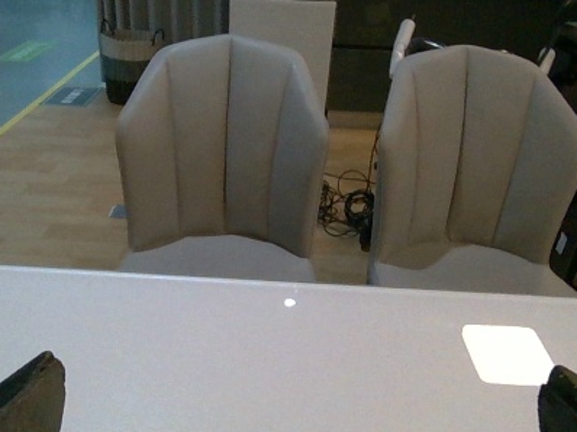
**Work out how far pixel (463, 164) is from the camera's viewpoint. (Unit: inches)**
57.0 in from the camera.

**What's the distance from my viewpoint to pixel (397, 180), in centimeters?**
Looks like 136.8 cm.

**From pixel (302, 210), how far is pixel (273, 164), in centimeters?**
Roughly 13.5 cm.

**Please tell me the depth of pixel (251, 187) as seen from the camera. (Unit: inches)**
The camera is 57.2 in from pixel (251, 187).

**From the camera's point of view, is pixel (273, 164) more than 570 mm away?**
Yes.

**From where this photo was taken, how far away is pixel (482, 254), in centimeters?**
It's 147.6 cm away.

